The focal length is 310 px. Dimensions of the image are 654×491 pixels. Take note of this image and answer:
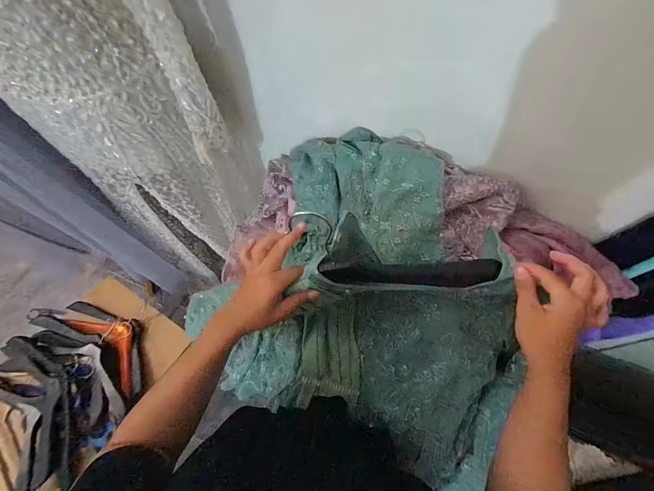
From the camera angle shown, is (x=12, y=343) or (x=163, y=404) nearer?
(x=163, y=404)

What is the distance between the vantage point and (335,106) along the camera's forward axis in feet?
1.838

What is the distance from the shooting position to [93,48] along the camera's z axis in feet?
1.279

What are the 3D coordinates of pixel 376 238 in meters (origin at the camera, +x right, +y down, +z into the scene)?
(0.085, -0.012, 0.530)

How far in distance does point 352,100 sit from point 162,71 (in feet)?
0.989

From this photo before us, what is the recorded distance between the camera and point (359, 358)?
1.753ft

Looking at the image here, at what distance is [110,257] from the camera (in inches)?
45.48

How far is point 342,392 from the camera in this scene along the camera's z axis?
52.9 cm

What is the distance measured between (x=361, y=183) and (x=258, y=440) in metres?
0.473

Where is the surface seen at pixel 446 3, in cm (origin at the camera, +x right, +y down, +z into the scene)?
(16.5, -33.5, 42.5)

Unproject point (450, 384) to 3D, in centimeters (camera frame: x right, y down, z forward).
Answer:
(19.9, 22.5, 49.6)

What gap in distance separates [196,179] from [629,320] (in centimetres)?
97.6

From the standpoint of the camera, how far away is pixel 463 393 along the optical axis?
0.503 m

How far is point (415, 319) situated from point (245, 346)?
0.329 meters

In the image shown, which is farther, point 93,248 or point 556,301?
point 93,248

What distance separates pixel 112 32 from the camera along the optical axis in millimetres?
395

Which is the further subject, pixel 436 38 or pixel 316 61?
pixel 316 61

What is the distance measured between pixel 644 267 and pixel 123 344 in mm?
1287

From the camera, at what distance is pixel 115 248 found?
3.763 feet

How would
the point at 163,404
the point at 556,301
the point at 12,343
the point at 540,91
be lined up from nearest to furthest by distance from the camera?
the point at 556,301 < the point at 163,404 < the point at 540,91 < the point at 12,343

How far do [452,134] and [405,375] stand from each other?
405 mm

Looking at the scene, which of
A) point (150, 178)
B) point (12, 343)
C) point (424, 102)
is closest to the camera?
point (424, 102)

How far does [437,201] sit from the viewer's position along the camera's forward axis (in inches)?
19.37
